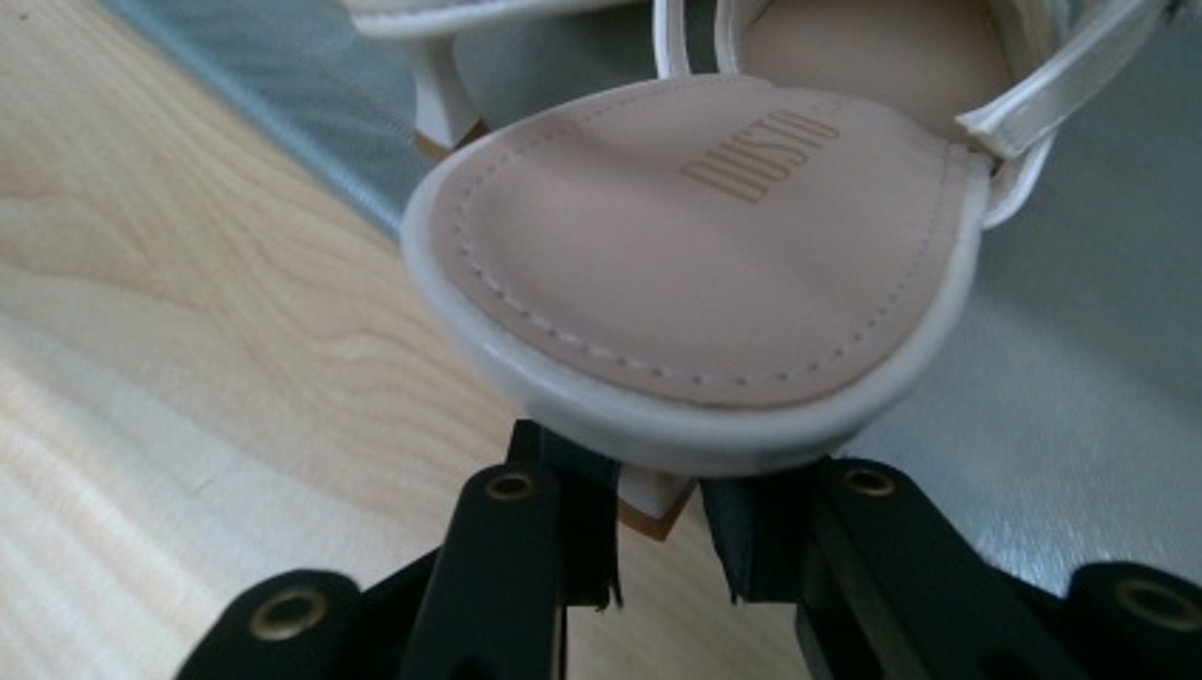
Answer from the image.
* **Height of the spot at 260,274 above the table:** 0.0 cm
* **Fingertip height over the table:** 3.8 cm
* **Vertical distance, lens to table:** 14.5 cm
